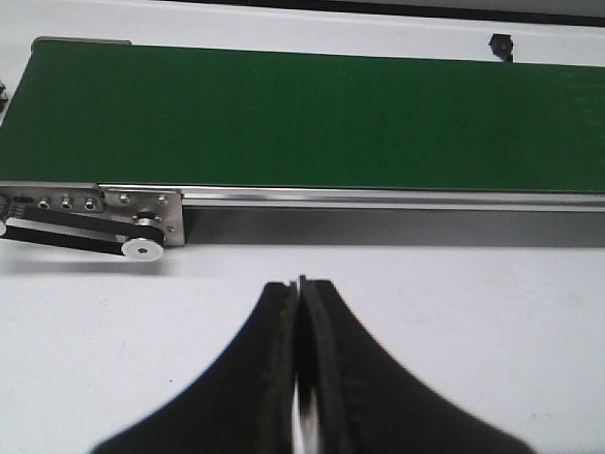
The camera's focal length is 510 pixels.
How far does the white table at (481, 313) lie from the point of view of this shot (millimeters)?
About 389 mm from the camera.
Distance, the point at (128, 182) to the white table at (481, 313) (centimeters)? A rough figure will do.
Around 27 cm.
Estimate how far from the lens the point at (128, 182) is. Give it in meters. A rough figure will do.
0.33 m, roughly.
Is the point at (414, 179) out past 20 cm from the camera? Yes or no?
Yes.
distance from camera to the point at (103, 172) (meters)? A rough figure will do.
The camera is 0.34 m from the point at (103, 172).
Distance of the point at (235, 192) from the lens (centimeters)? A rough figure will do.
The point at (235, 192) sits about 34 cm away.
